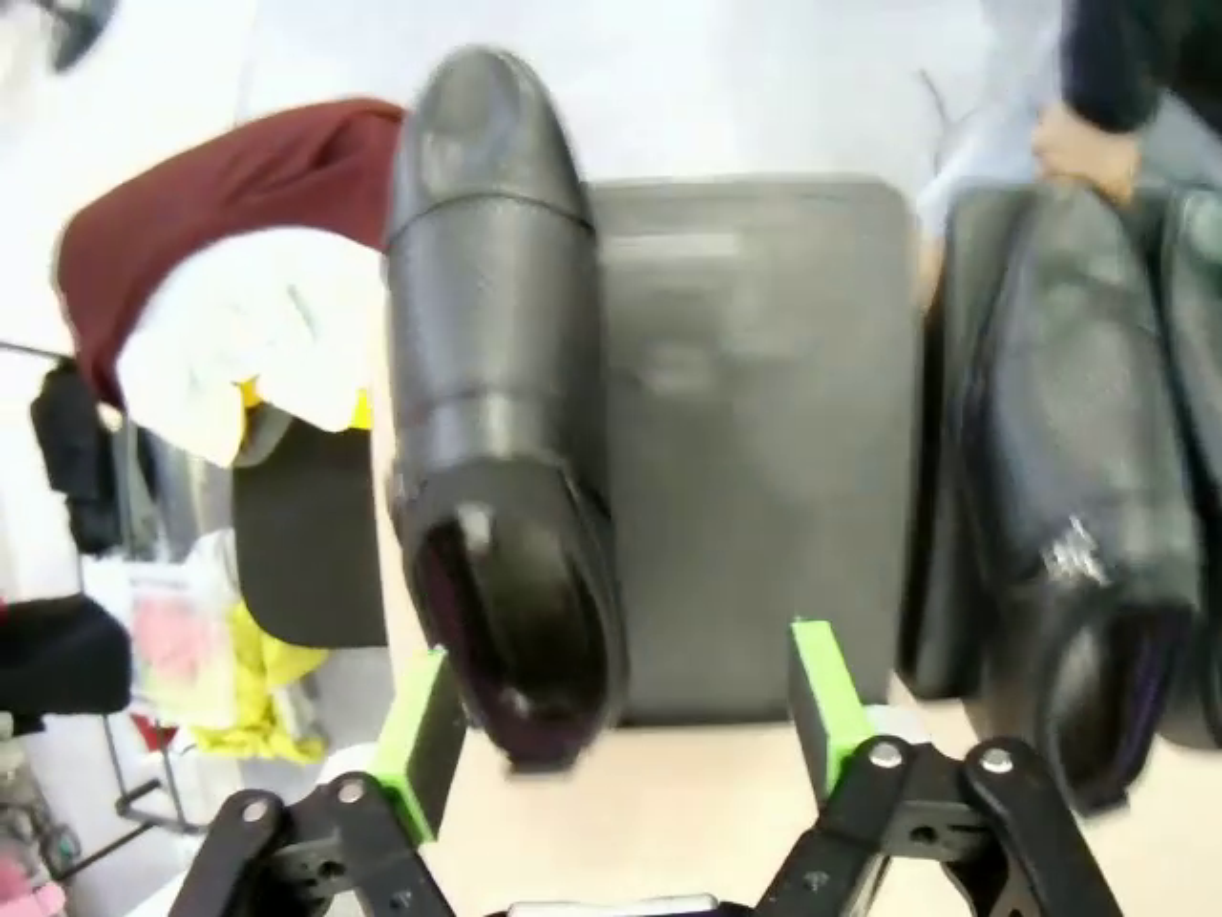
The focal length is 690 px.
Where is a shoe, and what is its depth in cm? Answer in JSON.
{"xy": [499, 383], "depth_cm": 21.2}
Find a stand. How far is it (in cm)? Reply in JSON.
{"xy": [764, 440], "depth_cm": 28.5}
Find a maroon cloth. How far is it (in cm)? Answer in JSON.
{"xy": [231, 191], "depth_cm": 56.0}
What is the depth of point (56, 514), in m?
1.434
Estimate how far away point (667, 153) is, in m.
1.157
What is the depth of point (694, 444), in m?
0.287
